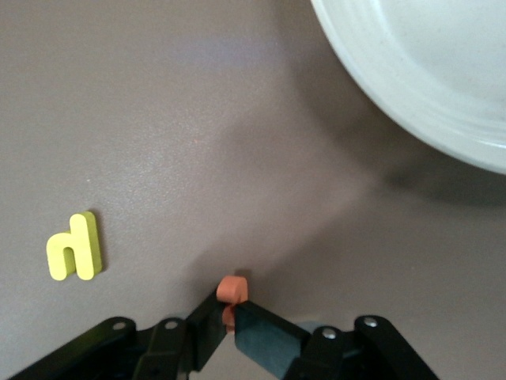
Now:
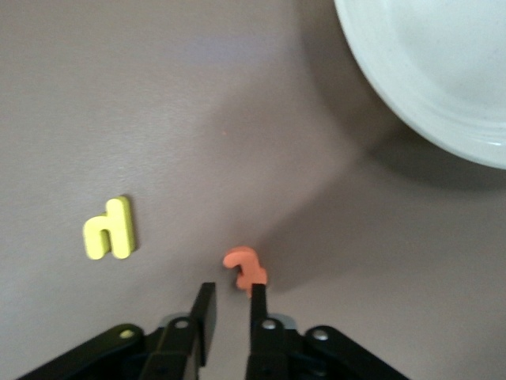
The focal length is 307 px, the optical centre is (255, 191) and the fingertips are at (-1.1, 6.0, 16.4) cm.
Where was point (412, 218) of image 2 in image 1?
[419, 240]
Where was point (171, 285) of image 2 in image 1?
[144, 311]
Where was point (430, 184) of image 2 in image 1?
[439, 201]
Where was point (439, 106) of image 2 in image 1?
[444, 106]
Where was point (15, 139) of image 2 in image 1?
out of view
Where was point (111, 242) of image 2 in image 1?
[75, 262]
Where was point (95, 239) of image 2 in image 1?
[58, 258]
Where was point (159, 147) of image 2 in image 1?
[132, 159]
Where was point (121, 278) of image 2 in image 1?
[87, 301]
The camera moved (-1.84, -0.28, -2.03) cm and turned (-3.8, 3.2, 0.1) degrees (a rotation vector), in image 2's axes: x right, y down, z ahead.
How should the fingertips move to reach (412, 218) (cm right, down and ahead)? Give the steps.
In image 1: (419, 240)
Lens distortion: small
Without the rotation = (419, 240) rotated by (3.8, -3.2, -0.1) degrees = (396, 218)
Parallax in x = 396 - 412 = -16 px
Pixels from centre = 396 - 255 = 141 px
Depth = (focal length * move right - pixels from centre * move ahead) / parallax = (307 * (-1.84) - 141 * (-2.03)) / (-16) = (-564.88 - (-286.23)) / (-16) = -278.65 / (-16) = 17.4 cm
Right of the camera = (x - centre x) * depth / focal length = (412 - 255) * 17.4 / 307 = 8.9 cm
Down from the camera = (y - centre y) * depth / focal length = (218 - 191) * 17.4 / 307 = 1.5 cm
Offset = (right, down, depth) - fingertips = (8.9, 1.5, 17.4) - (-1.1, 6.0, 16.4) = (10.0, -4.5, 1.0) cm
Would the fingertips close on that exact spot? no
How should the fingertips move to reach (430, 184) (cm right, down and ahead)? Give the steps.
In image 1: (439, 201)
Lens distortion: small
Without the rotation = (439, 201) rotated by (3.8, -3.2, -0.1) degrees = (416, 180)
Parallax in x = 416 - 430 = -14 px
Pixels from centre = 416 - 255 = 161 px
Depth = (focal length * move right - pixels from centre * move ahead) / parallax = (307 * (-1.84) - 161 * (-2.03)) / (-14) = (-564.88 - (-326.83)) / (-14) = -238.05 / (-14) = 17.0 cm
Right of the camera = (x - centre x) * depth / focal length = (430 - 255) * 17.0 / 307 = 9.7 cm
Down from the camera = (y - centre y) * depth / focal length = (184 - 191) * 17.0 / 307 = -0.4 cm
Offset = (right, down, depth) - fingertips = (9.7, -0.4, 17.0) - (-1.1, 6.0, 16.4) = (10.8, -6.4, 0.6) cm
Would the fingertips close on that exact spot? no
